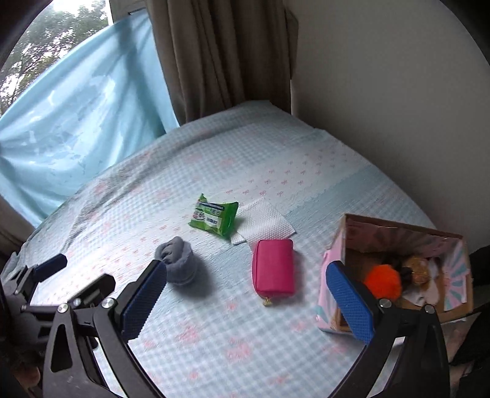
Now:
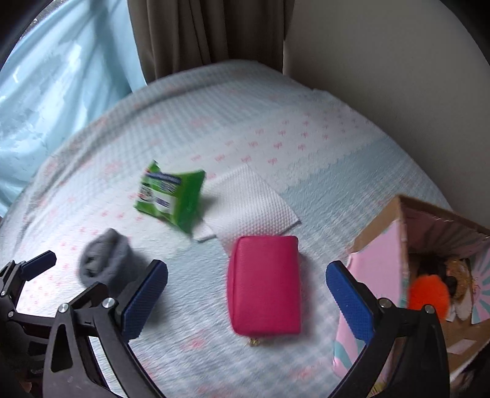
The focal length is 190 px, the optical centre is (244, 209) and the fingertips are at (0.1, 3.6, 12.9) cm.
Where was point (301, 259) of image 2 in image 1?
[295, 254]
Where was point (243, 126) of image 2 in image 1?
[260, 166]
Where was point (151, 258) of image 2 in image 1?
[203, 256]
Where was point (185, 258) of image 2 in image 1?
[226, 254]
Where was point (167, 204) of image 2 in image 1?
[215, 222]
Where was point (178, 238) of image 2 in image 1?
[221, 242]
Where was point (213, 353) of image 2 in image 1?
[242, 312]
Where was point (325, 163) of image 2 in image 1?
[316, 193]
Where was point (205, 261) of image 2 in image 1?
[238, 256]
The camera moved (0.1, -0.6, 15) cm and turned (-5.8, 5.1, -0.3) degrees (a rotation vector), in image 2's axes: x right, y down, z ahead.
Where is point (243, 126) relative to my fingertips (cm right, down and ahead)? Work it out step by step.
In image 1: (260, 166)
Lens distortion: too large to triangulate
Depth by eye ≈ 32.2 cm
Right of the camera ≈ -0.1 cm
Down from the camera ≈ -15.1 cm
Offset = (right, down, depth) − fingertips = (-0.1, -15.1, 32.2) − (0.1, 3.6, 12.9) = (-0.2, -18.7, 19.3) cm
Would closing now pinch that exact spot? no
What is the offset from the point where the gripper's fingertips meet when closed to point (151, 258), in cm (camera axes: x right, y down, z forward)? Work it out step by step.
In image 1: (203, 256)
Lens distortion: too large to triangulate
Depth by eye ≈ 20.9 cm
Right of the camera ≈ -11.5 cm
Down from the camera ≈ 6.2 cm
Offset = (right, down, depth) − fingertips = (-11.5, 6.2, 20.9) − (0.1, 3.6, 12.9) = (-11.6, 2.6, 8.0) cm
Would closing now pinch that exact spot? no
